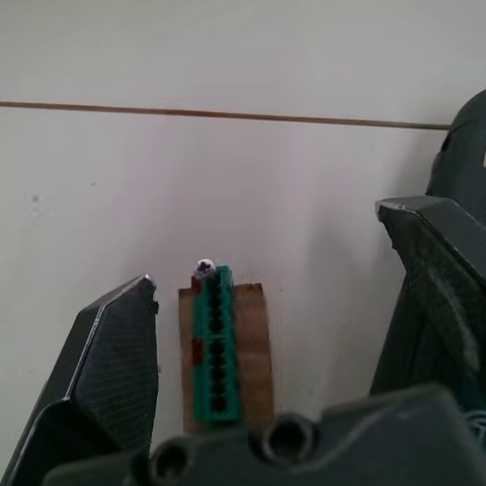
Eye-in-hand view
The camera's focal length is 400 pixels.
Roughly how long would you say the green terminal block is?
A) 6.7 centimeters
B) 3.5 centimeters
-> B
Compute the depth of the green terminal block in camera coordinates.
A) 4.6 centimeters
B) 9.7 centimeters
-> B
